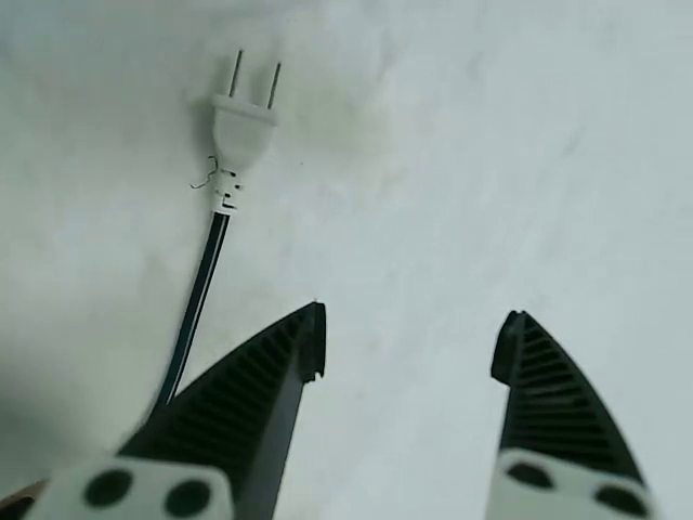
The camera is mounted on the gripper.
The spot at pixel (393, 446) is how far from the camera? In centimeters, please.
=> around 20.7 centimeters
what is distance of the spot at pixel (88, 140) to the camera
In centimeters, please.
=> around 16.3 centimeters
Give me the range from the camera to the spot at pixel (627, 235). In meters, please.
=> around 0.209 meters
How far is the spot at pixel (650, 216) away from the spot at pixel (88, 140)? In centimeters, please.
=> around 22.0 centimeters
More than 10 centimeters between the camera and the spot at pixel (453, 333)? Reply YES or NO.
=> YES
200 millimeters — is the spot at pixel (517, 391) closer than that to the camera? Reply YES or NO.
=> YES
